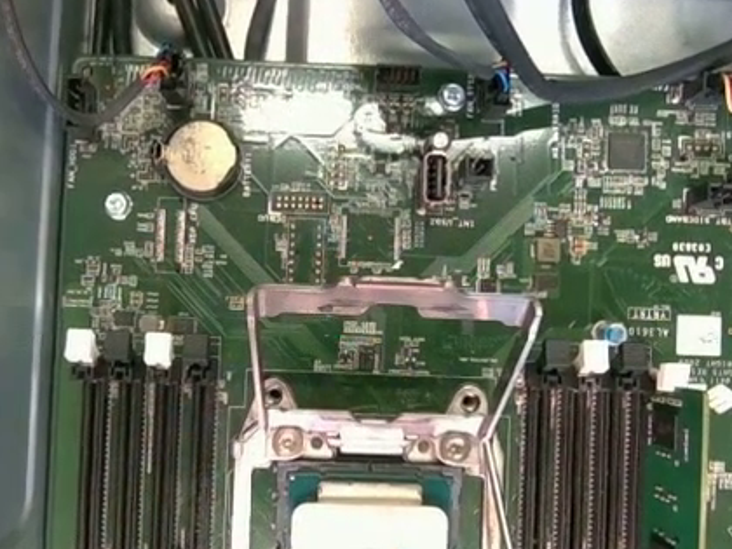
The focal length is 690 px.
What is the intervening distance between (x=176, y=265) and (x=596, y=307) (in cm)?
12.2

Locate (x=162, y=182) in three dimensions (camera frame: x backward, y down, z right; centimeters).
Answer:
(-19.9, -2.7, -5.9)

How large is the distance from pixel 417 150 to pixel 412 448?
0.086 meters

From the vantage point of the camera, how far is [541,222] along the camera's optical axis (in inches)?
8.08

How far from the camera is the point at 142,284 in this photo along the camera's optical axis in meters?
0.196

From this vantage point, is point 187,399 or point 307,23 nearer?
point 187,399

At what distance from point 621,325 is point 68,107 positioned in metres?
0.160

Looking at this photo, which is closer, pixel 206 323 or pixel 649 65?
pixel 206 323

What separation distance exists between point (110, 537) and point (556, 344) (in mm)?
137

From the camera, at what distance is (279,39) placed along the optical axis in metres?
0.220

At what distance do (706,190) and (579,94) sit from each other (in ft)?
0.160

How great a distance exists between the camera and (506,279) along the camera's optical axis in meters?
0.203

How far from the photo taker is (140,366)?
0.186 m

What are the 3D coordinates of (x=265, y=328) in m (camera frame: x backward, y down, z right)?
(-0.197, 0.016, -0.029)

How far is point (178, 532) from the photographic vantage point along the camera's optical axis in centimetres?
18.9

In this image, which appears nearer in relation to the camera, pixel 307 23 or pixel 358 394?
pixel 358 394

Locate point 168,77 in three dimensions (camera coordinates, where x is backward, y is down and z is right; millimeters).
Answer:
(-186, -53, -53)

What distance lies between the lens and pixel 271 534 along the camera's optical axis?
189 millimetres

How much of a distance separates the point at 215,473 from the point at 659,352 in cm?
13.3

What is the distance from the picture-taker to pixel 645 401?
194 millimetres

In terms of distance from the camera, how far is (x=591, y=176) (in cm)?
20.8
